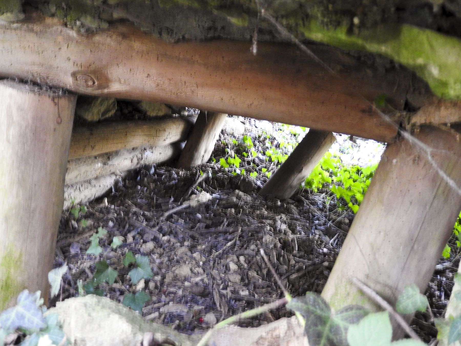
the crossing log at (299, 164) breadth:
0.09 meters
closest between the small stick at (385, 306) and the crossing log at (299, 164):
The small stick
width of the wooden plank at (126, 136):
0.08 meters
